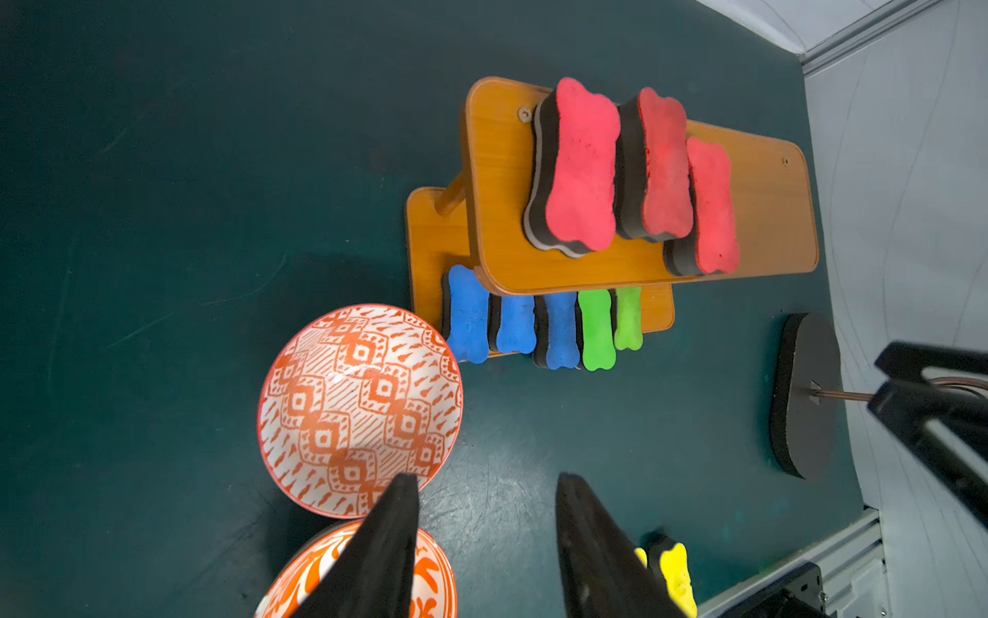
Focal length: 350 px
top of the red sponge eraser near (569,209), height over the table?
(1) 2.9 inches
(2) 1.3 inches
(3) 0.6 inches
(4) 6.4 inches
(4) 6.4 inches
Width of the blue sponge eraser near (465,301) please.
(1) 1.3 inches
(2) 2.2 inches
(1) 1.3 inches
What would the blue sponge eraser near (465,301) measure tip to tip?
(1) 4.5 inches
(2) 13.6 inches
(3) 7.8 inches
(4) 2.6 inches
(4) 2.6 inches
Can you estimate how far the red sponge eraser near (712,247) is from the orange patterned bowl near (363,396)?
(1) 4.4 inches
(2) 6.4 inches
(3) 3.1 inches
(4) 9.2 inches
(4) 9.2 inches
